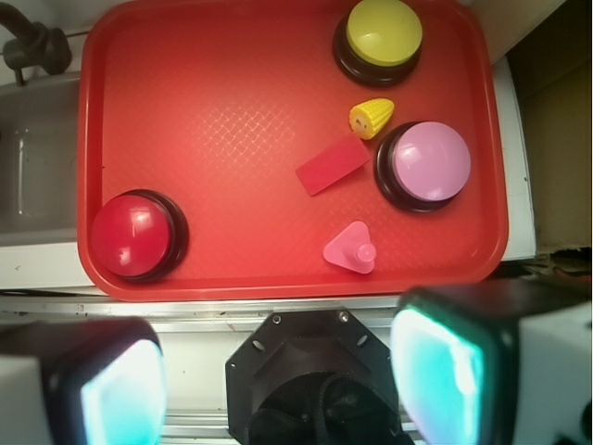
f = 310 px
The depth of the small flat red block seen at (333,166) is 29cm.
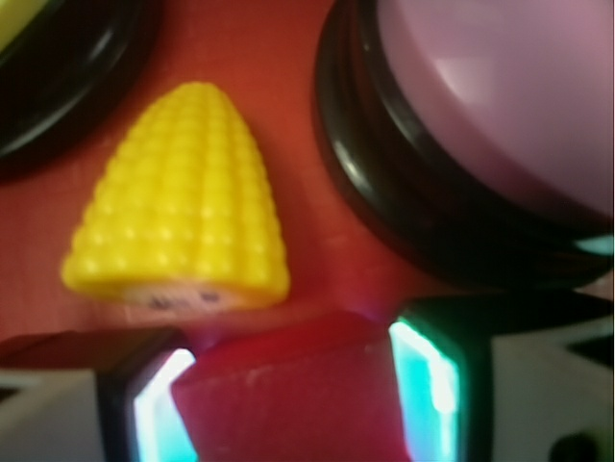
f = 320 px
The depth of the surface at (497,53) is 5cm.
